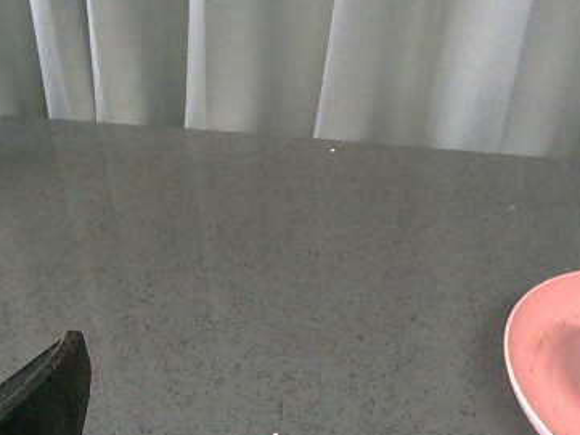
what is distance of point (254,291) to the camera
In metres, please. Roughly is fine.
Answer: 0.50 metres.
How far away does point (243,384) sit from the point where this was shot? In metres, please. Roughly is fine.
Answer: 0.42 metres.
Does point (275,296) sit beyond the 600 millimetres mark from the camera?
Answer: No.
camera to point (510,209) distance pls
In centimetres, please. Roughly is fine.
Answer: 62 centimetres.
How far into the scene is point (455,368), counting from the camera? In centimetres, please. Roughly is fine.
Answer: 44 centimetres.
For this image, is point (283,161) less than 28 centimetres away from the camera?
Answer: No.
